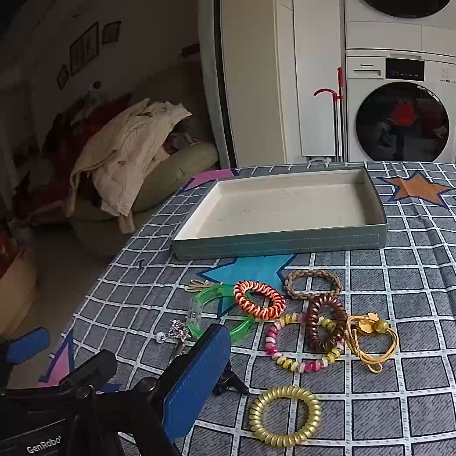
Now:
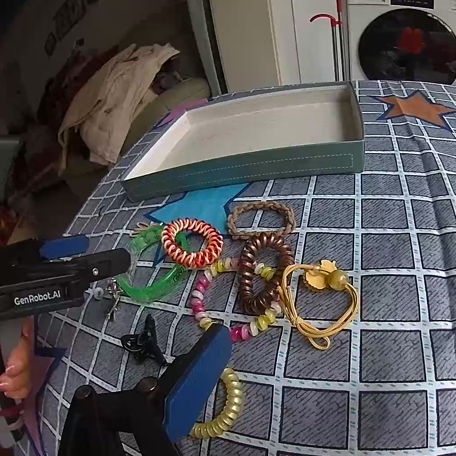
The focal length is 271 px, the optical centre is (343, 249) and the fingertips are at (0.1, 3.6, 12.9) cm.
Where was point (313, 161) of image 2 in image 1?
[347, 239]
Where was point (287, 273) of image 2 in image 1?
[349, 322]
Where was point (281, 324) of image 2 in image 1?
[343, 358]
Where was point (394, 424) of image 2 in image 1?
[433, 416]
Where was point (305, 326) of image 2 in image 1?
[365, 357]
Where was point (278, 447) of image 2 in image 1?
[352, 444]
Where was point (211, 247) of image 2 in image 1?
[278, 304]
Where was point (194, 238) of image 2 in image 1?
[255, 297]
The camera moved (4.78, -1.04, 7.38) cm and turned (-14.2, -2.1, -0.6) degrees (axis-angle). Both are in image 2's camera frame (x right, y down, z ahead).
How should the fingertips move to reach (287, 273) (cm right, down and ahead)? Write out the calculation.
In image 1: (349, 322)
Lens distortion: small
With the camera's turn undone = (349, 322) rotated by (14.2, 2.1, 0.6) degrees = (358, 253)
Parallax in x = 358 - 287 = 71 px
Pixels from centre = 358 - 343 = 15 px
Depth = (focal length * move right - pixels from centre * move ahead) / parallax = (271 * 4.78 - 15 * 7.38) / 71 = (1295.38 - 110.7) / 71 = 1184.68 / 71 = 16.7 cm
Right of the camera = (x - centre x) * depth / focal length = (287 - 343) * 16.7 / 271 = -3.5 cm
Down from the camera = (y - centre y) * depth / focal length = (273 - 249) * 16.7 / 271 = 1.5 cm
Offset = (right, down, depth) - fingertips = (-3.5, 1.5, 16.7) - (0.1, 3.6, 12.9) = (-3.6, -2.1, 3.8) cm
Between the fingers? no
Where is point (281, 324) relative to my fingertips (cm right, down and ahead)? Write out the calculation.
In image 1: (343, 358)
Lens distortion: small
With the camera's turn undone = (343, 358) rotated by (14.2, 2.1, 0.6) degrees = (352, 286)
Parallax in x = 352 - 281 = 71 px
Pixels from centre = 352 - 343 = 9 px
Depth = (focal length * move right - pixels from centre * move ahead) / parallax = (271 * 4.78 - 9 * 7.38) / 71 = (1295.38 - 66.42) / 71 = 1228.96 / 71 = 17.3 cm
Right of the camera ≈ -4.2 cm
Down from the camera ≈ 5.0 cm
Offset = (right, down, depth) - fingertips = (-4.2, 5.0, 17.3) - (0.1, 3.6, 12.9) = (-4.3, 1.4, 4.4) cm
Between the fingers? no
